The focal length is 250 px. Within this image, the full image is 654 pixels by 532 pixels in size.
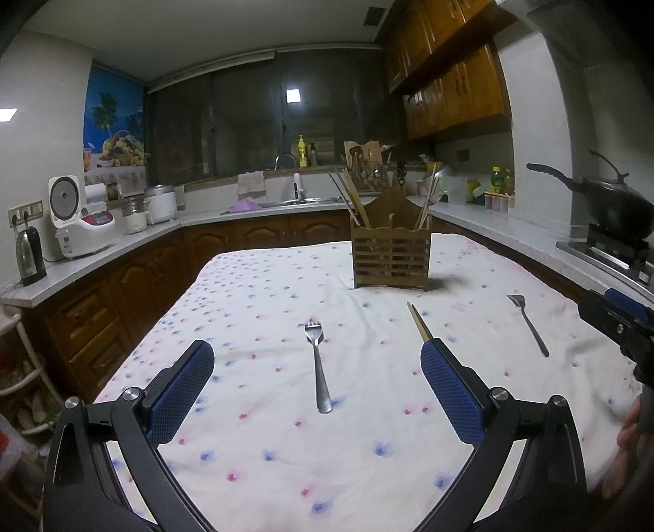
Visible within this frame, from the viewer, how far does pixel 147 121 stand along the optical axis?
1.749 m

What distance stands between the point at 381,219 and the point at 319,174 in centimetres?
151.2

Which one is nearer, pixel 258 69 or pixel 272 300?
pixel 272 300

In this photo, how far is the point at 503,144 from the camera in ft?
3.335

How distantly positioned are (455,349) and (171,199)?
1.916 m

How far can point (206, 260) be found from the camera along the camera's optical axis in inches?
59.59

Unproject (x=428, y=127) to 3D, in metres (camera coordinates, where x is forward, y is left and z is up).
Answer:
(1.415, -0.784, 0.977)

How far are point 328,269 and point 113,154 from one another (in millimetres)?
2058

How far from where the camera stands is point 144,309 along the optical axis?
1.037 m

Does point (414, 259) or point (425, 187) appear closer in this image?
point (414, 259)

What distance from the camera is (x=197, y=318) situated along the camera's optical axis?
39.8 centimetres

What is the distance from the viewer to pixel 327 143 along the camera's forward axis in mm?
1924

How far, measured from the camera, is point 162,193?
5.039 feet

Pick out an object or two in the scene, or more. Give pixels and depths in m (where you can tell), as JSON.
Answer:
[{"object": "kettle", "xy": [29, 255]}, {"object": "metal fork", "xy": [318, 364], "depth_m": 0.285}, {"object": "stove", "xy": [616, 248]}, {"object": "sink", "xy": [294, 202]}, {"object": "wooden slatted utensil holder", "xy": [391, 257], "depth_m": 0.441}]

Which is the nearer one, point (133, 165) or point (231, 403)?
point (231, 403)

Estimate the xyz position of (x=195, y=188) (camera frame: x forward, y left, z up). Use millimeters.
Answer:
(1896, 1011, 684)

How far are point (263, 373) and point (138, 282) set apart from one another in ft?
3.603

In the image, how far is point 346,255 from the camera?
2.130ft
